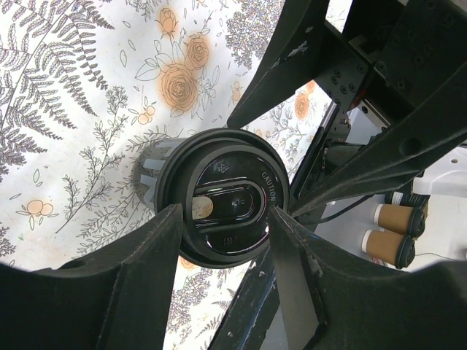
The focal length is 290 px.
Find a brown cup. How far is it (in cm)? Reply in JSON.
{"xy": [391, 247], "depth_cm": 69.3}
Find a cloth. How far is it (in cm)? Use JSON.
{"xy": [106, 78], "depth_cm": 21.8}
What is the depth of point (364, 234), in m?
0.752
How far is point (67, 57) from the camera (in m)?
0.197
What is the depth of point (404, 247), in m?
0.679
